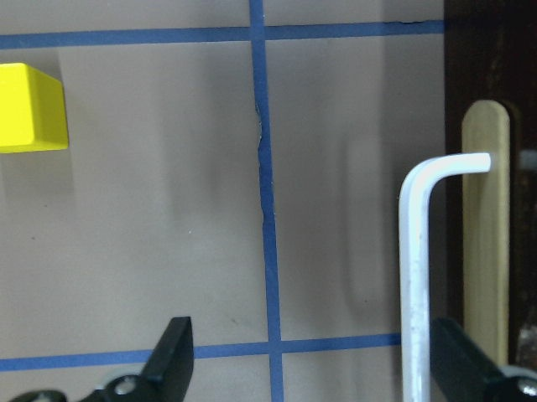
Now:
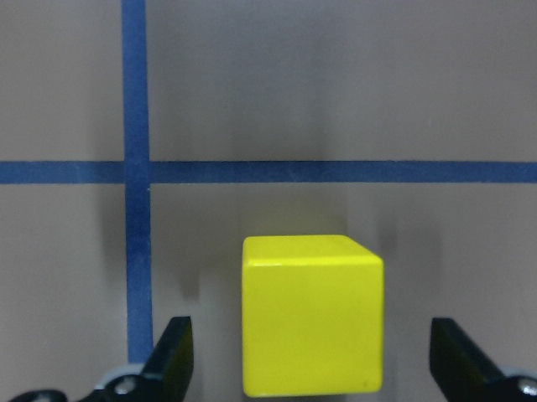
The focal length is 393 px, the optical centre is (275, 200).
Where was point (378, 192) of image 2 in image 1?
[83, 53]
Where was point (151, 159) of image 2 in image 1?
out of view
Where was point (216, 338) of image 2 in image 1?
out of view
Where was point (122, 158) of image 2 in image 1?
out of view
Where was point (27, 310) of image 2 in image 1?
out of view
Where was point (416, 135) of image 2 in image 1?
[104, 14]
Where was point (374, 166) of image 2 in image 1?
[78, 36]
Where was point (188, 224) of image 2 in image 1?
out of view
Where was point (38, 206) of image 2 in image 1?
out of view
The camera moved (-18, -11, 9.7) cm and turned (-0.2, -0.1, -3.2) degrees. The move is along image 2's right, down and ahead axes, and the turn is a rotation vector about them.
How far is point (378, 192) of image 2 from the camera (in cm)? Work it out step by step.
Match in image 1: (83, 53)
Lens distortion: small
Without the rotation = (83, 53) rotated by (0.2, 0.1, 3.2) degrees = (92, 41)
Shift in x = 92 - 378 = -286 px
Pixels from centre = 92 - 275 = -183 px
Depth = (focal length × move right - pixels from centre × move ahead) / shift = (393 × (-18) - (-183) × 9.7) / (-286) = (-7074 - (-1775.1)) / (-286) = -5298.9 / (-286) = 18.5 cm
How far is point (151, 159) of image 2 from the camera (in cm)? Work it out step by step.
Match in image 1: out of view, so can't triangulate
Depth ≈ 17.7 cm
